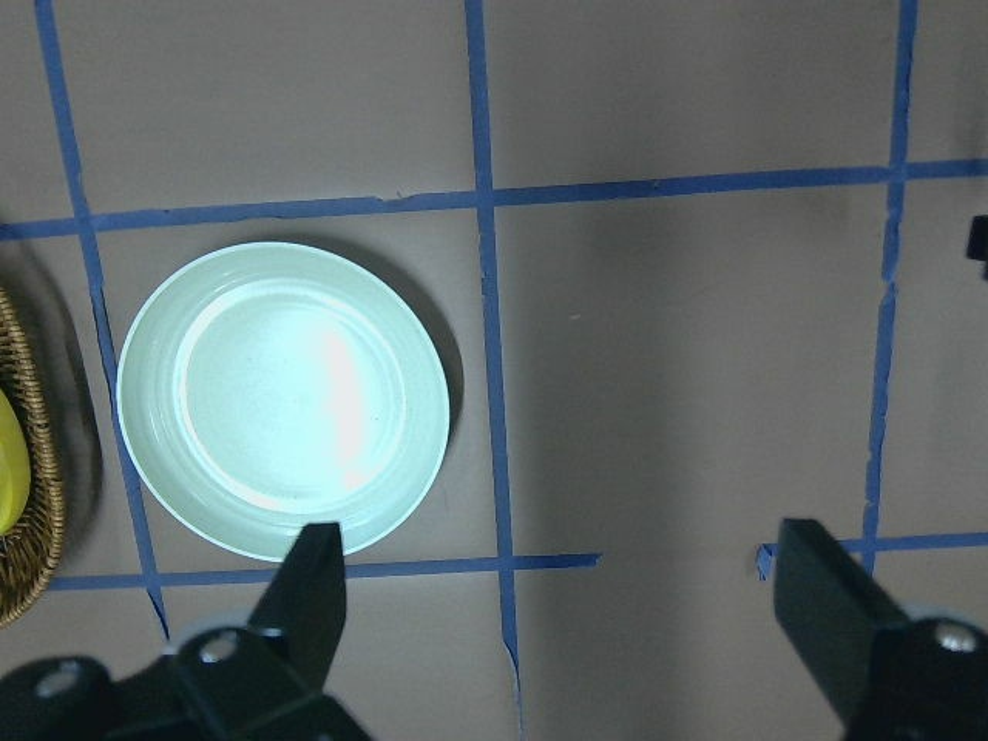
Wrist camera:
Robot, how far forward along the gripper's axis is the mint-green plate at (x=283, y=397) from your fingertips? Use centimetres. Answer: 28 cm
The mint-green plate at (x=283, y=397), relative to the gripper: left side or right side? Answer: Left
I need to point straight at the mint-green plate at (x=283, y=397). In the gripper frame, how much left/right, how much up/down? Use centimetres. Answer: Left: 16 cm / down: 4 cm
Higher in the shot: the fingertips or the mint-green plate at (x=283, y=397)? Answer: The mint-green plate at (x=283, y=397)
